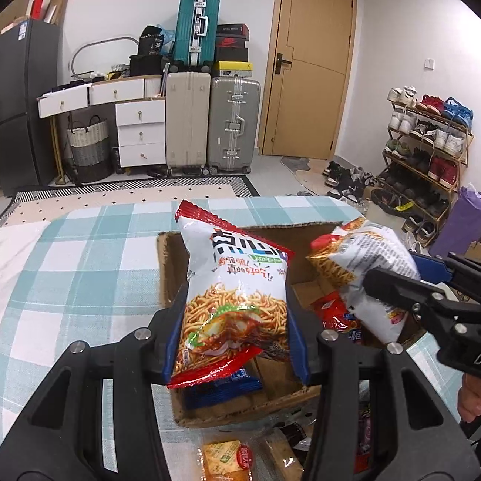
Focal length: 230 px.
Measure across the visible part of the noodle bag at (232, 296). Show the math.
Real size ~ 4.5 cm
Edge pixels: (187, 294), (285, 299)
Apparent size = sqrt((285 - 187)**2 + (299 - 294)**2) = 98 px
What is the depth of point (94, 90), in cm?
127.5
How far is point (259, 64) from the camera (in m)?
2.10
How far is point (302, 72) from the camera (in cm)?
226.8
